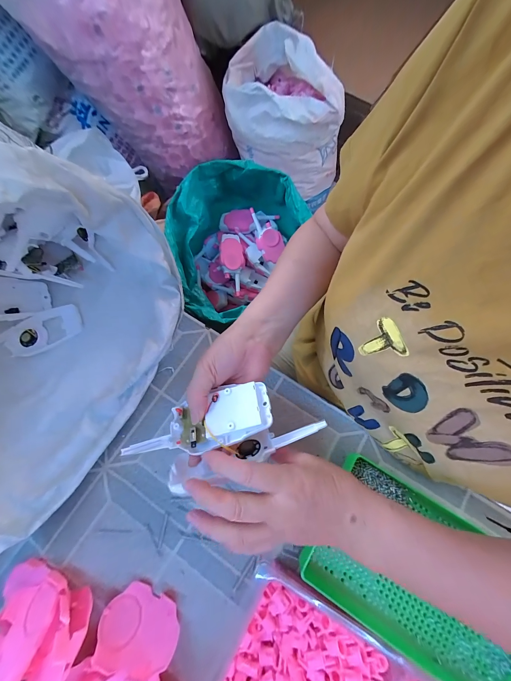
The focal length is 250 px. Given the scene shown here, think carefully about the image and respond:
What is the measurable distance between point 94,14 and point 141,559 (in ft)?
3.674

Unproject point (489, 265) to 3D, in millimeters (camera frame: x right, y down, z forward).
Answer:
(142, -45, 149)

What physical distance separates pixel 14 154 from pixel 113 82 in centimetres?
83.5

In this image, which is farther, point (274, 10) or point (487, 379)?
point (274, 10)

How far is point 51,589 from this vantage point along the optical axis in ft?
0.923

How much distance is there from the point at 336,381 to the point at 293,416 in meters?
0.079

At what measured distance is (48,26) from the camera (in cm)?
60.0

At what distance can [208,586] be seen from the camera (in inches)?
11.81

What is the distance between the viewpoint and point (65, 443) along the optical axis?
0.331 meters

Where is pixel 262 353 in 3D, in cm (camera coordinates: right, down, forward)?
(0.8, 1.5, 27.9)

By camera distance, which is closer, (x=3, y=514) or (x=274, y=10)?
(x=3, y=514)

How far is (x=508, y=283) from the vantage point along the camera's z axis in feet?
0.470

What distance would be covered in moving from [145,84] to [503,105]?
3.177ft

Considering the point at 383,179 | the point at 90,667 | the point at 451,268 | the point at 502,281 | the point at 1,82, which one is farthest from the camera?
the point at 1,82

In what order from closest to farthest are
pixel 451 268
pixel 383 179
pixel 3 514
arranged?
pixel 451 268, pixel 383 179, pixel 3 514

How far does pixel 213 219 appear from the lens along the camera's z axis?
714mm

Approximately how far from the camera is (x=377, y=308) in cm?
21.7

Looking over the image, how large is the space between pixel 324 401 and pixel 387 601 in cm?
23.1

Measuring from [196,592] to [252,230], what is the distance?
0.741 m

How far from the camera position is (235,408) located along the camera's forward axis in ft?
0.814

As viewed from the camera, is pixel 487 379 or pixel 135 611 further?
pixel 135 611

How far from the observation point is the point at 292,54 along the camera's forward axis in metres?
0.742

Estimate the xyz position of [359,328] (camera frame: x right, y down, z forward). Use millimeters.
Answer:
(100, -11, 236)
